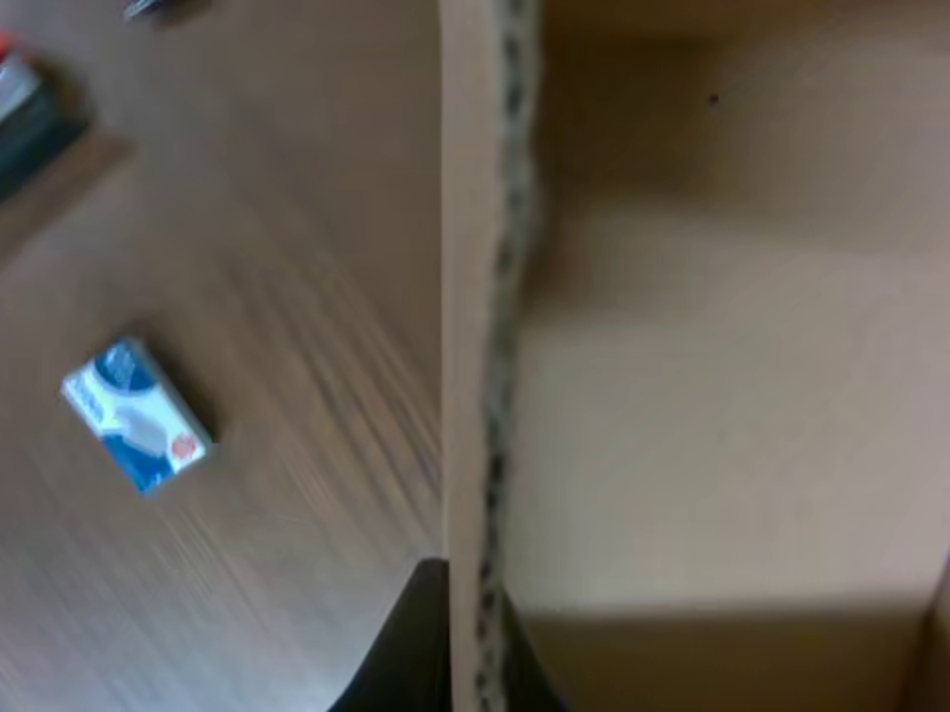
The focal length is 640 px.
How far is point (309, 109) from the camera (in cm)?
25.1
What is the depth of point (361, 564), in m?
0.27
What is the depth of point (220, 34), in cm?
24.6
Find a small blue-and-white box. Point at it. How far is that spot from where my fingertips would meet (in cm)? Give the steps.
Where the fingertips would meet: at (458, 589), depth ≈ 9.5 cm
Small blue-and-white box: at (119, 392), depth ≈ 23.9 cm
Ahead = object depth − fingertip depth = 23.9 − 9.5 = 14.4 cm
Right of the fingertips ≈ -12.7 cm
Down from the fingertips ≈ -2.0 cm
Total distance = √(ahead² + right² + down²) = √(14.4² + (-12.7)² + (-2.0)²) = 19.3 cm
